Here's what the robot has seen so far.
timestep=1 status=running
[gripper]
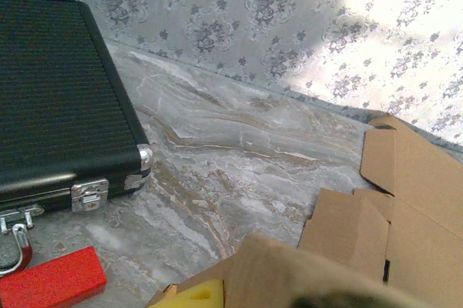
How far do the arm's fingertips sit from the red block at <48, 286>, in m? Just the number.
0.156
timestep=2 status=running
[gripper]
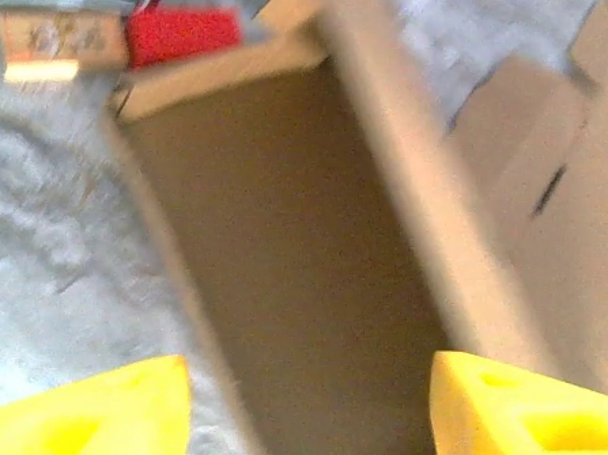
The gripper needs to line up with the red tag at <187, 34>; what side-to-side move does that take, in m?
left by 0.066
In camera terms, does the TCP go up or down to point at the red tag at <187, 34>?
up
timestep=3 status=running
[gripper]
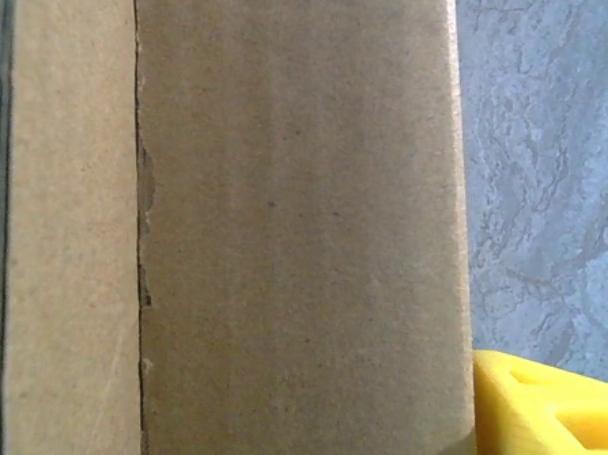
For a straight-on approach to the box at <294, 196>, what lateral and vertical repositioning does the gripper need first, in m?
left by 0.002, up by 0.038
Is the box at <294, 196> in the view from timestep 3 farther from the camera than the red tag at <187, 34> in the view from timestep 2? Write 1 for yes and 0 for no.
0
